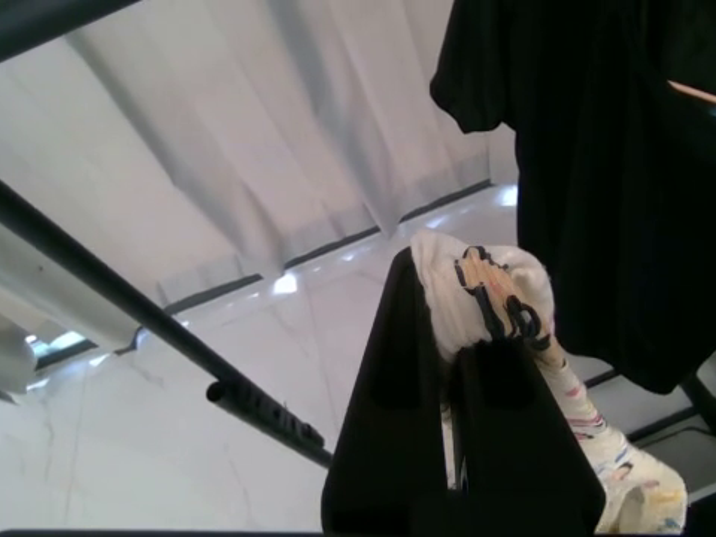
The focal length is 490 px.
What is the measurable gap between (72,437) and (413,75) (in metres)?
1.424

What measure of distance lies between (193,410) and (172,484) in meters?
0.195

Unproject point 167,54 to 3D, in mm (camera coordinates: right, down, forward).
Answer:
(-396, -449, 1038)

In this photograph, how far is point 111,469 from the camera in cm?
137.7

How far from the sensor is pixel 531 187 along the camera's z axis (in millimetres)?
504

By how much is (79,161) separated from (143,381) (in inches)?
27.10

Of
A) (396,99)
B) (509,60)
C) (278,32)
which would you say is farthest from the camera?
(396,99)

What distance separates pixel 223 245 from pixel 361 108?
0.584 m

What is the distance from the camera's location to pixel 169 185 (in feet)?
4.179

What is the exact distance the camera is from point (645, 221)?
0.408m

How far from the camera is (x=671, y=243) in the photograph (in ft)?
1.319

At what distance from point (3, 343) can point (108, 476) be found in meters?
0.559

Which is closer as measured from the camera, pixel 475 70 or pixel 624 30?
pixel 624 30

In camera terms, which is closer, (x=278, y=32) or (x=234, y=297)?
(x=278, y=32)

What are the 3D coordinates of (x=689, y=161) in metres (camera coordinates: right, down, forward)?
(0.247, -0.080, 0.342)

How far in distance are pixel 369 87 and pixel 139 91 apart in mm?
528

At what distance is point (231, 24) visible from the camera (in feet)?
3.343

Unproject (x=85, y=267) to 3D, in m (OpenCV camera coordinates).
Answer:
(-0.205, -0.001, 0.378)

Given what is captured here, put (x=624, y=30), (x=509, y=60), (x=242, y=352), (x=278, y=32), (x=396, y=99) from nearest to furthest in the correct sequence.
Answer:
1. (x=624, y=30)
2. (x=509, y=60)
3. (x=278, y=32)
4. (x=396, y=99)
5. (x=242, y=352)

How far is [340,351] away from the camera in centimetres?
136.2

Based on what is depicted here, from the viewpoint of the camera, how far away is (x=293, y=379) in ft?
4.467

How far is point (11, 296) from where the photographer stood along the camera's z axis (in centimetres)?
140.0

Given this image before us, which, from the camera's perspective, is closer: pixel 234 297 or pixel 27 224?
pixel 27 224
